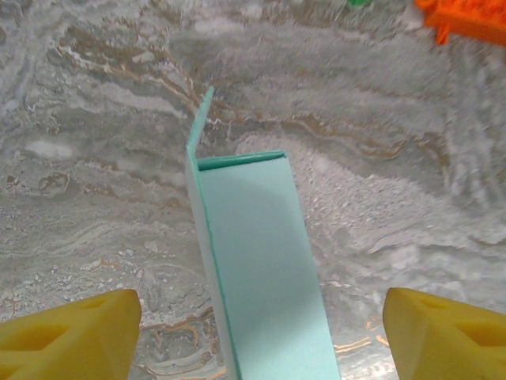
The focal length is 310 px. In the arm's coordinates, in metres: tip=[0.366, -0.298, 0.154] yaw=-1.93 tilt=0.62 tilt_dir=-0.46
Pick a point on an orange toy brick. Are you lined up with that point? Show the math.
Orange toy brick: at (475, 19)
Where the gripper would land, going straight down: (256, 294)
Offset right in the picture: about 0.174 m
Offset up in the picture: about 0.189 m
Picture right, in the arm's axes = (cos(yaw), sin(yaw)) = (cos(-1.93), sin(-1.93)) = (-0.352, -0.936)
Picture up, in the arm's axes = (-sin(yaw), cos(yaw)) = (0.936, -0.352)
Move = offset right * picture right + offset up * picture up = 0.174 * (-0.352, -0.936) + 0.189 * (0.936, -0.352) = (0.116, -0.229) m
New position = tip + move = (0.366, -0.298) + (0.116, -0.229) = (0.482, -0.527) m
Length of the move = sqrt(0.116^2 + (-0.229)^2) = 0.257 m
Lined up (within 0.02 m)? 0.257 >= 0.02, so no
